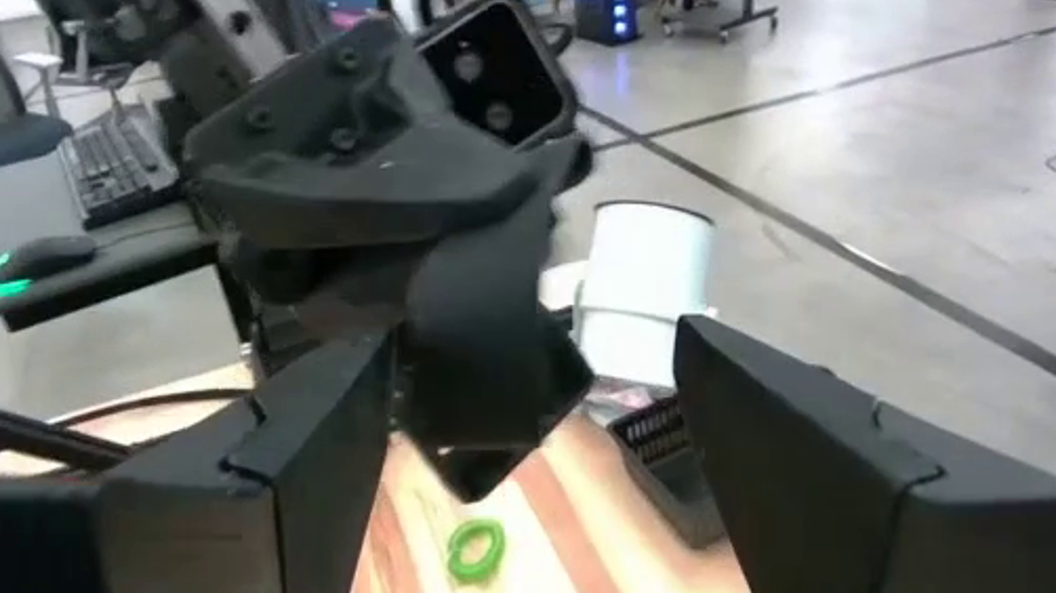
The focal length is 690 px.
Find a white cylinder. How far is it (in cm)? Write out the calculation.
Location: (646, 289)
Edge pixels: (625, 382), (669, 205)
Span in pixels = sqrt((669 - 625)^2 + (382 - 205)^2) = 182 px
Actual span ≈ 15.4 cm
Distance from the camera = focal length * actual span / span in pixels = 690 * 15.4 / 182 = 58.4 cm
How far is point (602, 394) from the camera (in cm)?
58.9
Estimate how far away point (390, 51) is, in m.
0.16
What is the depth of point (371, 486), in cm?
9.2
